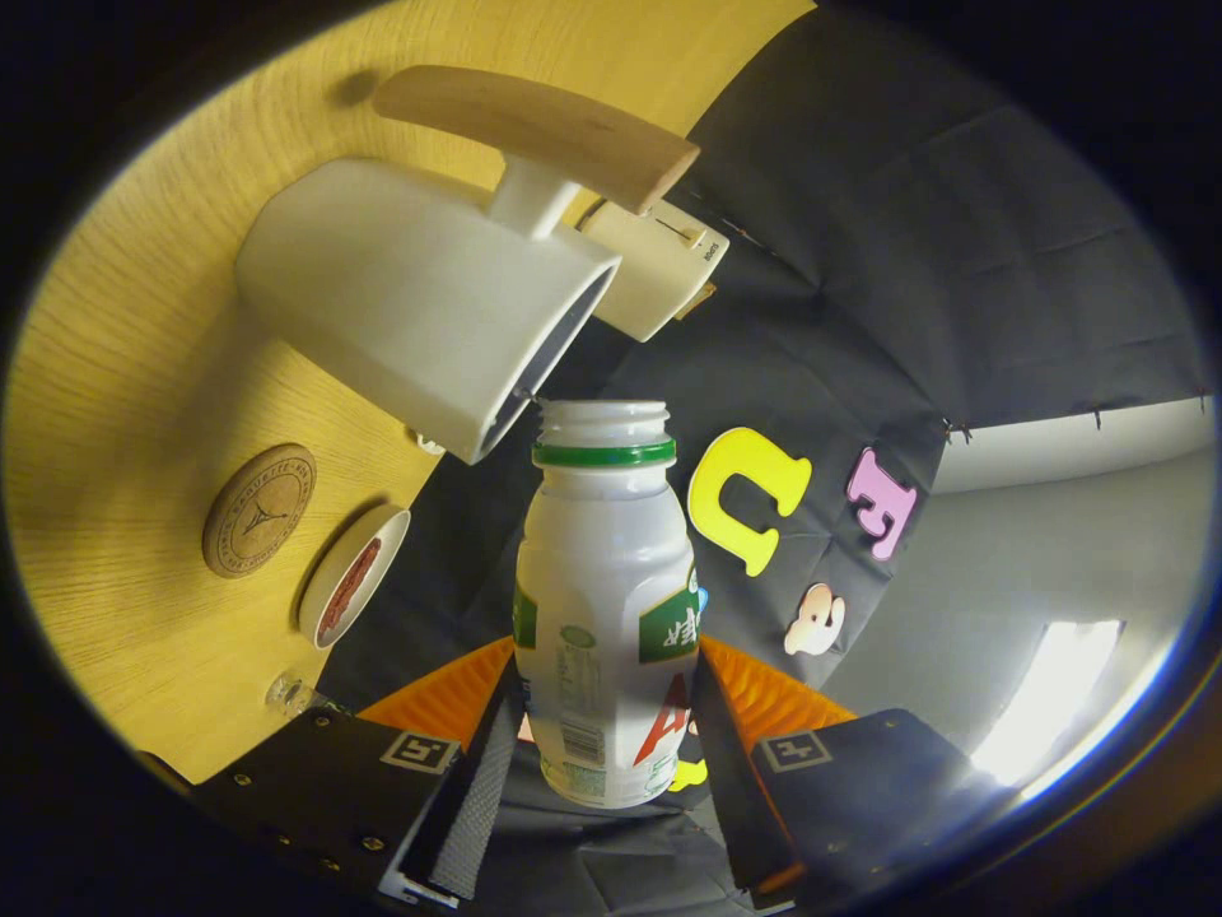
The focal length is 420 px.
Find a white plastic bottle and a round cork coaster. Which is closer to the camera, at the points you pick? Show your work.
White plastic bottle: pixel (606, 600), depth ≈ 9.8 cm
Round cork coaster: pixel (255, 513), depth ≈ 15.1 cm
Depths: 9.8 < 15.1
Closer to the camera: white plastic bottle
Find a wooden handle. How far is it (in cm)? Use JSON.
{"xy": [618, 167], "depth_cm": 5.5}
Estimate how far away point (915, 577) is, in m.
1.649
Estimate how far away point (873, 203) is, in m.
0.640
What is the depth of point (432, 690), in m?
0.096
